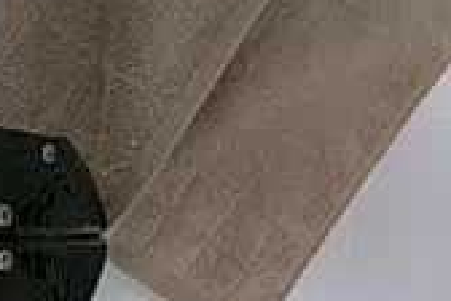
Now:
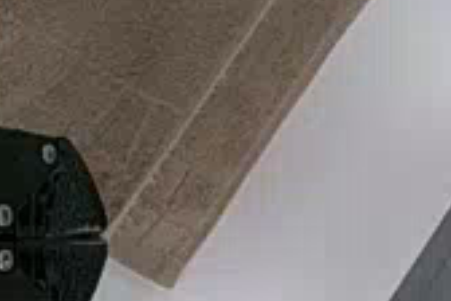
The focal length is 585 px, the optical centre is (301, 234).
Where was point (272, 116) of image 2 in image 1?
[354, 178]
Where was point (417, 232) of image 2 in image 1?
out of view
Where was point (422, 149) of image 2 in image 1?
out of view
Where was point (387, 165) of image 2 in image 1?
out of view
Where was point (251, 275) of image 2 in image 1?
out of view
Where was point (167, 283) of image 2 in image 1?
out of view
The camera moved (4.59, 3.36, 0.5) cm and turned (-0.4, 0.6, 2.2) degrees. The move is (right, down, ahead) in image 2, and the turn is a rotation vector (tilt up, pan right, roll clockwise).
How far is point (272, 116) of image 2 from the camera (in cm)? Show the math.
Match in image 1: (354, 178)
Lens distortion: small
Without the rotation = (354, 178) rotated by (0.4, -0.6, -2.2) degrees = (346, 172)
Disparity in x = 346 − 272 = 74 px
Pixels from centre = 346 − 301 = 45 px
Depth = (focal length × move right − pixels from centre × move ahead) ÷ disparity = (585 × 4.59 − 45 × 0.5) ÷ 74 = (2685.15 − 22.5) ÷ 74 = 2662.65 ÷ 74 = 36.0 cm
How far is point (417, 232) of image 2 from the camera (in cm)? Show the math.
Match in image 1: out of view, so can't triangulate
Estimated depth ≈ 43.4 cm
